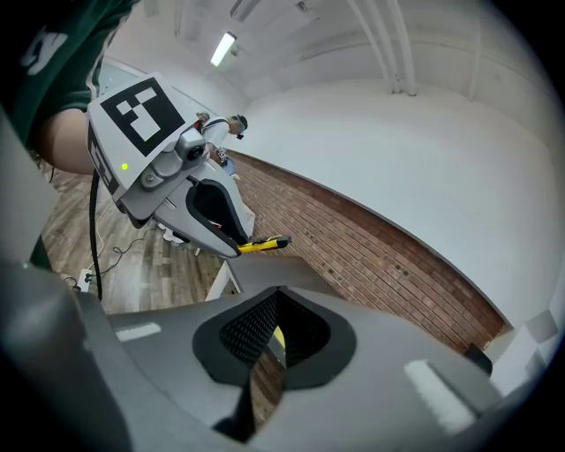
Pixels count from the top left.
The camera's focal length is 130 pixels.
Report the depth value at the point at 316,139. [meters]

around 1.33 meters

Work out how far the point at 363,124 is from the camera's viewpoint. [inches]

around 40 inches

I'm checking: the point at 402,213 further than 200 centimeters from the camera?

no

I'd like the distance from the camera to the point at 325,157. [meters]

around 1.21 meters

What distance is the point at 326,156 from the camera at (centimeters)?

around 121 centimeters

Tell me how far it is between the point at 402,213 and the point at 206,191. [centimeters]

around 108 centimeters

